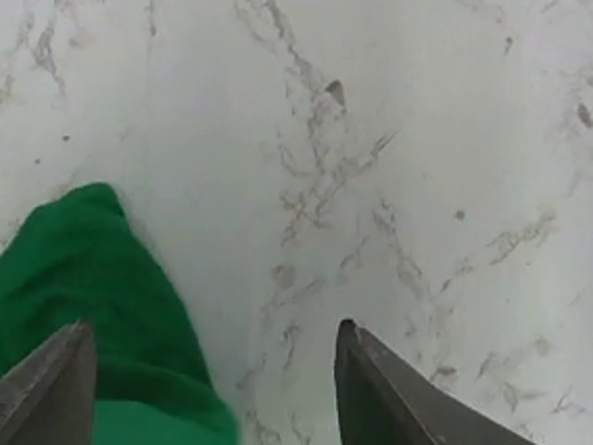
please estimate depth for the spot at (418, 408)
Round it.
Approx. 4 in.
please estimate depth for the spot at (437, 105)
Round it.
Approx. 18 in.
please estimate depth for the spot at (335, 24)
Round it.
Approx. 18 in.
please estimate depth for the spot at (452, 383)
Round it.
Approx. 16 in.
